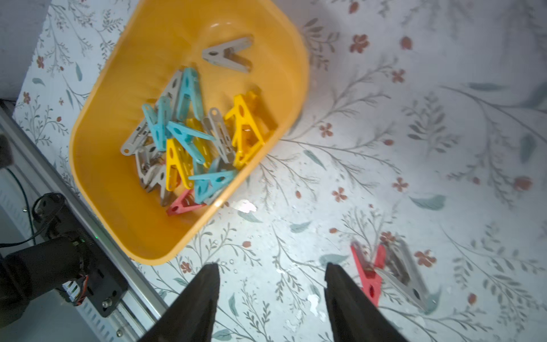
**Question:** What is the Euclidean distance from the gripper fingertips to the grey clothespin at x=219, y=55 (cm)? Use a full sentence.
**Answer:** The distance separating the grey clothespin at x=219, y=55 from the fingertips is 20.4 cm.

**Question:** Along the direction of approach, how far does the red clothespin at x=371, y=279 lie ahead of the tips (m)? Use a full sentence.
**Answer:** Along the gripper's pointing direction, the red clothespin at x=371, y=279 lies ahead of the fingertips by 0.058 m.

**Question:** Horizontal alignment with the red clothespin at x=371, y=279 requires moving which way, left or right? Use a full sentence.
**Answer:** To reach the red clothespin at x=371, y=279, the hand has to go right.

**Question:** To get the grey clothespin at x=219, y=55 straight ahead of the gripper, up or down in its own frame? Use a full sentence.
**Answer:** In the gripper's own frame, the vertical direction toward the grey clothespin at x=219, y=55 is up.

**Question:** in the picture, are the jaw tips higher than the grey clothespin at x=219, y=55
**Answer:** No.

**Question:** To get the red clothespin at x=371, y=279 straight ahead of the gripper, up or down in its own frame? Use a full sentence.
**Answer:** In gripper coordinates, the vertical direction toward the red clothespin at x=371, y=279 is down.

